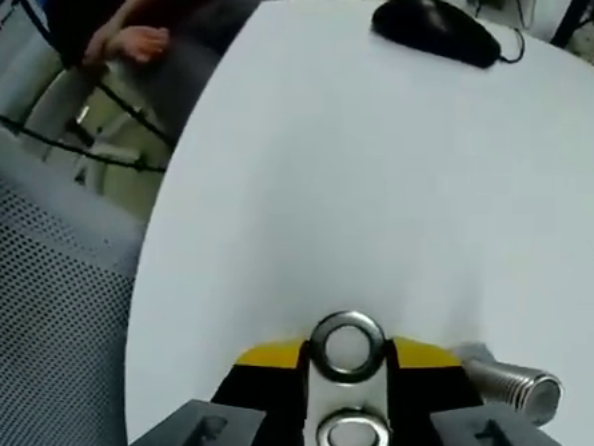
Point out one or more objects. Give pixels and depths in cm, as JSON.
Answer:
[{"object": "table", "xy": [280, 136], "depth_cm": 17.1}, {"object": "black mouse", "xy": [434, 30], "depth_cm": 17.1}, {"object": "short metal cylinder", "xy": [514, 385], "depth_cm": 5.7}]

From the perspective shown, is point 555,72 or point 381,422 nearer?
point 381,422

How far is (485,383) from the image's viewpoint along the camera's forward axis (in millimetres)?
74

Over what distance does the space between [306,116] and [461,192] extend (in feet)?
0.35

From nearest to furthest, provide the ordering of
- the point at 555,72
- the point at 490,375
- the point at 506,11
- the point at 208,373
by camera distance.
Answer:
1. the point at 490,375
2. the point at 208,373
3. the point at 555,72
4. the point at 506,11

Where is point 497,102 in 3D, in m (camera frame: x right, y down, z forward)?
(0.147, -0.092, 0.158)

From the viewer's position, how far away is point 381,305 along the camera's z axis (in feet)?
0.42

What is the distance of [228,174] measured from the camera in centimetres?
16.8

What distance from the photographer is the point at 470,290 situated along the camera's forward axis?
0.12 metres

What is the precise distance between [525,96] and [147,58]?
642mm

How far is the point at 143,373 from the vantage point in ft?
0.44

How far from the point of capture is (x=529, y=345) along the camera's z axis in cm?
10.4

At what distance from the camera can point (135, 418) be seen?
0.12m

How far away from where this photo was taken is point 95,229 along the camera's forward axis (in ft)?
0.46

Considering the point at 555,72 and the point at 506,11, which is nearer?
the point at 555,72

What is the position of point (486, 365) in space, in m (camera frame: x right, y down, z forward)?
(0.074, 0.059, 0.085)

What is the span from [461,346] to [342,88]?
0.18 metres

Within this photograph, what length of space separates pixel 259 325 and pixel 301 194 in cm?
7.3
